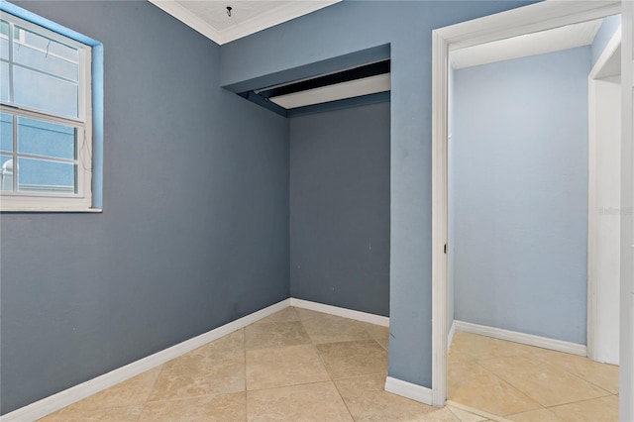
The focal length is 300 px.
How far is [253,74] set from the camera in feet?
8.29

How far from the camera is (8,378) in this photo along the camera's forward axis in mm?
1576

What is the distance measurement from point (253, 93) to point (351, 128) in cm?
109

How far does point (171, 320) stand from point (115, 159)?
4.12 ft

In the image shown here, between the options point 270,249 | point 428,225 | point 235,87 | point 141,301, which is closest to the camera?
point 428,225

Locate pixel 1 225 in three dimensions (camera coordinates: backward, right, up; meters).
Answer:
(-1.56, -1.62, -0.07)

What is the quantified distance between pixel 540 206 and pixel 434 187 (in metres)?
1.48

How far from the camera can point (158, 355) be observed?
7.34ft

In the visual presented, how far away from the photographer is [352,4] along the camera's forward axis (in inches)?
80.7

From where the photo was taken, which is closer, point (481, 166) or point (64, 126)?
point (64, 126)

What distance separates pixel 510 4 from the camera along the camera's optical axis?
63.1 inches

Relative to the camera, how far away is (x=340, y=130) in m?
3.38

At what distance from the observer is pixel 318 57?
2.19 m

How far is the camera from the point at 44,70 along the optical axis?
1812 millimetres

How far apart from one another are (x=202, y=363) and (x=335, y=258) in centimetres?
168

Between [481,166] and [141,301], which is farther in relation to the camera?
[481,166]

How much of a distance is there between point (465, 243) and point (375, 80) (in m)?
1.75

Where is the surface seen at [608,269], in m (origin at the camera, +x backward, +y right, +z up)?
(-2.26, 2.18, -0.44)

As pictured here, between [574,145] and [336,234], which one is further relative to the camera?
[336,234]

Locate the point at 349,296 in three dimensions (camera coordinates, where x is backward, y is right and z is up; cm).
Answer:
(-331, 35, -94)

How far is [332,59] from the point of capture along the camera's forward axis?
2166mm

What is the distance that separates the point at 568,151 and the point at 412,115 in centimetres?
161

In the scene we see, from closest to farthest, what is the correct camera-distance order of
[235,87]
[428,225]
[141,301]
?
[428,225]
[141,301]
[235,87]
